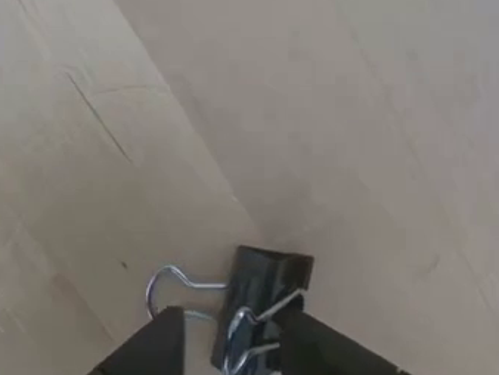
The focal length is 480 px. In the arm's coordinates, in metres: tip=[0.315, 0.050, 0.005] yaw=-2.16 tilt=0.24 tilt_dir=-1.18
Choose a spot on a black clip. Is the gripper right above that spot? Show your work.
Black clip: at (257, 318)
Spot straight below the gripper: (226, 320)
Error right in the image: about 0.007 m
Error up in the image: about 0.001 m
Image right, in the arm's axes = (cos(yaw), sin(yaw)) = (cos(-2.16), sin(-2.16)) = (-0.556, -0.831)
Image up, in the arm's axes = (-sin(yaw), cos(yaw)) = (0.831, -0.556)
Move = error right * image right + error up * image up = 0.007 * (-0.556, -0.831) + 0.001 * (0.831, -0.556) = (-0.003, -0.006) m
New position = tip + move = (0.315, 0.050) + (-0.003, -0.006) = (0.312, 0.044) m
Distance to move = sqrt((-0.003)^2 + (-0.006)^2) = 0.007 m
Lined up (within 0.02 m)? 0.007 < 0.02, so yes
